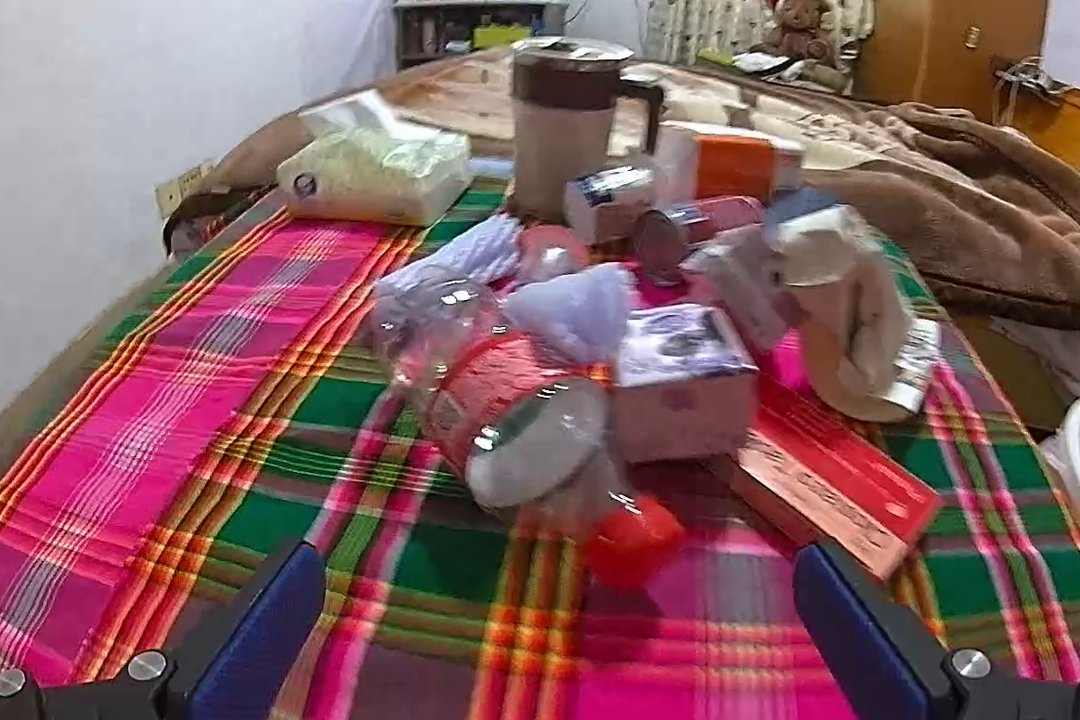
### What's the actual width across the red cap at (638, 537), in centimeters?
It measures about 3.0 cm.

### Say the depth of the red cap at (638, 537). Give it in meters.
It's roughly 0.160 m from the lens.

